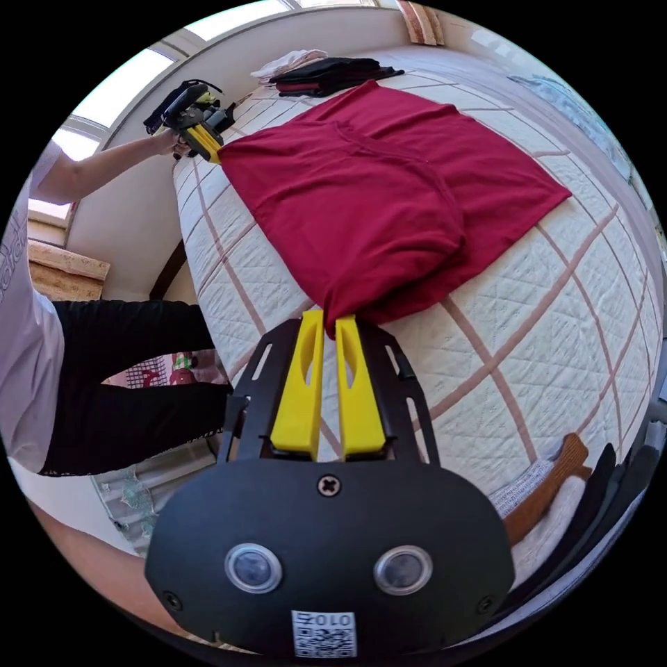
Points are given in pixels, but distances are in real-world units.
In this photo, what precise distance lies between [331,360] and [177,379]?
785 mm

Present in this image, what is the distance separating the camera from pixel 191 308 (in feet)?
1.576

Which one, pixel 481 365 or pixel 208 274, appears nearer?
pixel 481 365

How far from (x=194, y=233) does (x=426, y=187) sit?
1.501 feet

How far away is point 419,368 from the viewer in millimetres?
182

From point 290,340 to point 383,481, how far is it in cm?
7.5

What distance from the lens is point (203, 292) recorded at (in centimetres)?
30.5

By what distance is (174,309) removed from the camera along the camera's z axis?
1.371ft

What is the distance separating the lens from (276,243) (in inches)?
9.32

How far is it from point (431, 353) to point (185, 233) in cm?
57.1

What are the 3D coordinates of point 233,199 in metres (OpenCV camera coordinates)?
(-0.197, -0.273, 0.287)

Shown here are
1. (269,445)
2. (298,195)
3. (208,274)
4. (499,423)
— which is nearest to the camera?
(269,445)

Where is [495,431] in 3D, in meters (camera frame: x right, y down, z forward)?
(0.172, 0.097, 0.151)

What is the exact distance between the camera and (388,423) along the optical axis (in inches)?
2.60

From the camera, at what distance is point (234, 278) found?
0.272 meters

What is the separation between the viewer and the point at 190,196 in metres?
0.365

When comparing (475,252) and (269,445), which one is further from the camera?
(475,252)

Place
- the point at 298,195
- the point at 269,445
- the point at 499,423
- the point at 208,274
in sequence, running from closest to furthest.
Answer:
the point at 269,445 < the point at 499,423 < the point at 298,195 < the point at 208,274

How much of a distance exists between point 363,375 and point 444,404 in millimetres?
141

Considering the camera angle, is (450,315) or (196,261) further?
(196,261)

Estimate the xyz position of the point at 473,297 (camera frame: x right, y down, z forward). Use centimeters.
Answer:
(14.4, -4.4, 16.9)

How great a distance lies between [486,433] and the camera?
6.10 inches

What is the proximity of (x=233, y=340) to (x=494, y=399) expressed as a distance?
348 millimetres
